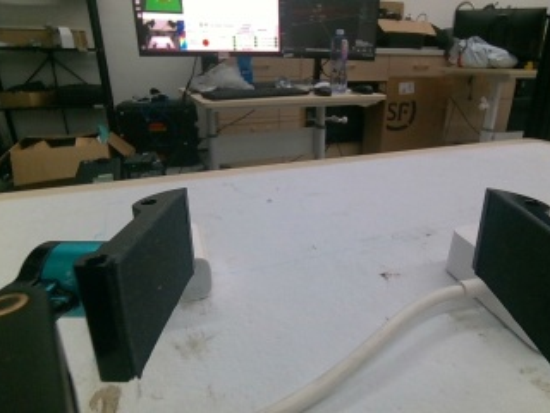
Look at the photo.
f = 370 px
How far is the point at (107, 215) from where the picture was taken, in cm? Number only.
33.7
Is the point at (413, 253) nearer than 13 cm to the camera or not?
No
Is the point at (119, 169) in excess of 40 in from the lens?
Yes
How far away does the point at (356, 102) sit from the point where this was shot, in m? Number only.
1.567
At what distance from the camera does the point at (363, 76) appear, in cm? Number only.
275.7
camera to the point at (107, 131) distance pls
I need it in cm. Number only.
259.5
